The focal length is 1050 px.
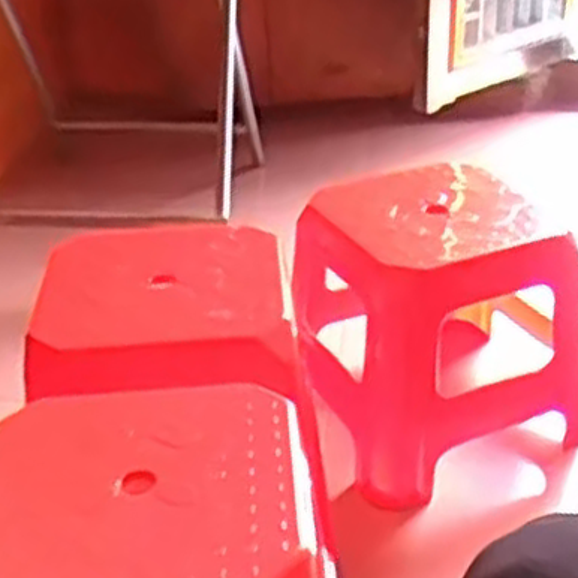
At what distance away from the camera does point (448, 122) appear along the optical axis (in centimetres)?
231.9

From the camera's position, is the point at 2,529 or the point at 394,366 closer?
the point at 2,529

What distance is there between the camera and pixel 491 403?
1182 mm

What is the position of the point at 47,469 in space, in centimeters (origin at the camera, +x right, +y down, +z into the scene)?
(-17.7, 13.3, 78.4)

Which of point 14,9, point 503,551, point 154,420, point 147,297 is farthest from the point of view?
point 14,9

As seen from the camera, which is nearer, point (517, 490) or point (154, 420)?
point (154, 420)

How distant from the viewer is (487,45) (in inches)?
86.98

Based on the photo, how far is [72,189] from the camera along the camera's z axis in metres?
1.827

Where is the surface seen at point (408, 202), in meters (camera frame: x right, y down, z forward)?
(0.141, -0.102, 1.229)

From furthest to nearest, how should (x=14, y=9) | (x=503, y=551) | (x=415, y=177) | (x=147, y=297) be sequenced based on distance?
(x=14, y=9) > (x=415, y=177) > (x=147, y=297) > (x=503, y=551)

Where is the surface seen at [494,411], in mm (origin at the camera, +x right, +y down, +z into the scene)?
(236, 140, 1184)

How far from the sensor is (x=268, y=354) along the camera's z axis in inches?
38.13

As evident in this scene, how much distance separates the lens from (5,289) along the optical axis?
169.5 centimetres

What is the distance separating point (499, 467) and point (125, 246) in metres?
0.498

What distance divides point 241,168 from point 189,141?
237 millimetres

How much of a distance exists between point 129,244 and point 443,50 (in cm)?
120.0

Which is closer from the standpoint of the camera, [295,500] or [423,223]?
[295,500]

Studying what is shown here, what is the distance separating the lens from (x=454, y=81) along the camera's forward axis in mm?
2152

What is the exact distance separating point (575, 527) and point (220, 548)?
33.9cm

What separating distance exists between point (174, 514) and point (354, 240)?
0.473 metres

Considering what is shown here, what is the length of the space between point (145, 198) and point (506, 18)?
955 mm

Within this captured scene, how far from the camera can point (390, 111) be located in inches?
89.55

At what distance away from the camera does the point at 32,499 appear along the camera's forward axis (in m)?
0.752
